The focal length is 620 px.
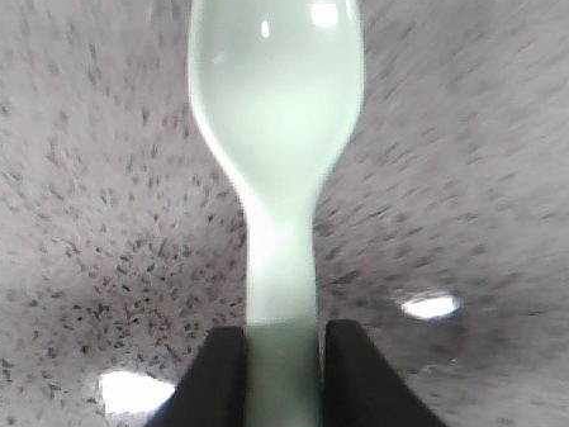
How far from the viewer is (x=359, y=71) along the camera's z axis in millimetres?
135

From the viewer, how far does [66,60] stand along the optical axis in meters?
0.171

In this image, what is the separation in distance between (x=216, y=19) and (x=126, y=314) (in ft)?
0.278

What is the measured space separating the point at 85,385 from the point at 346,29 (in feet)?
0.385

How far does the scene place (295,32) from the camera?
0.434 ft

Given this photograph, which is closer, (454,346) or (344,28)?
(344,28)

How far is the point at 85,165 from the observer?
17.2cm

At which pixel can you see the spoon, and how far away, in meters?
[276,98], 0.133 meters

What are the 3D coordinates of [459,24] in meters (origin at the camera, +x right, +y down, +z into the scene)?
(0.048, -0.051, 0.170)

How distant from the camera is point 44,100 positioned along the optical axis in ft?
0.563

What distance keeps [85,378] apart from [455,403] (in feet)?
0.335

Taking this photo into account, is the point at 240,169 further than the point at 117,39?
No

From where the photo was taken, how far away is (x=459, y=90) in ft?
0.560

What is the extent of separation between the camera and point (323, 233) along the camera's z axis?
6.75 inches

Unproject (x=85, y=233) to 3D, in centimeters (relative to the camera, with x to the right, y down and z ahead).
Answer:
(-5.5, 0.6, 17.2)

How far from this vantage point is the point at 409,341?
172 mm

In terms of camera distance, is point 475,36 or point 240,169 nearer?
point 240,169
